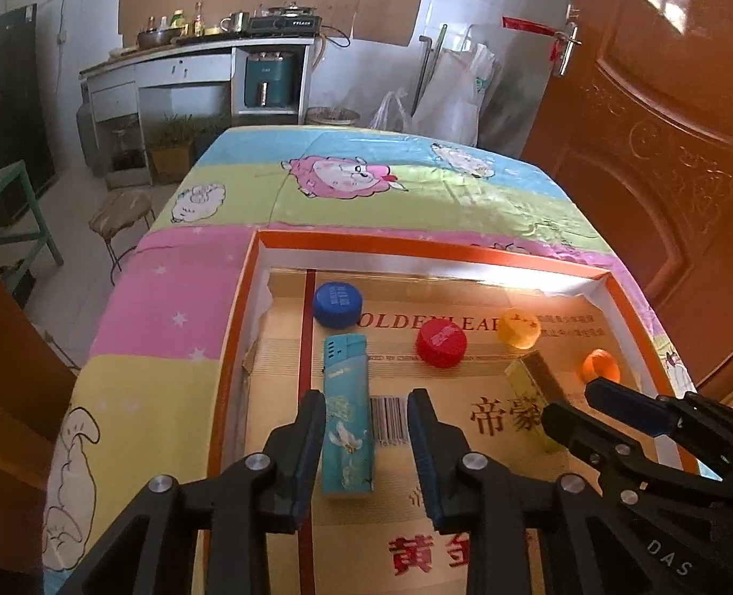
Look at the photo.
In this image, the depth of the stool at pixel (121, 208) is roughly 85.4 centimetres.
In this image, the depth of the red cap at pixel (442, 344) is roughly 17.9 centimetres.
In this image, the depth of the surface at (497, 130) is roughly 130.9 centimetres.
In this image, the depth of the blue cap at pixel (338, 304) is roughly 19.1 centimetres.
In this image, the depth of the surface at (239, 324) is roughly 16.0 centimetres.
In this image, the depth of the cartoon-print cloth at pixel (372, 187) is roughly 32.7 centimetres.
Relative to the camera, the surface at (205, 167) sits at a depth of 32.6 centimetres.
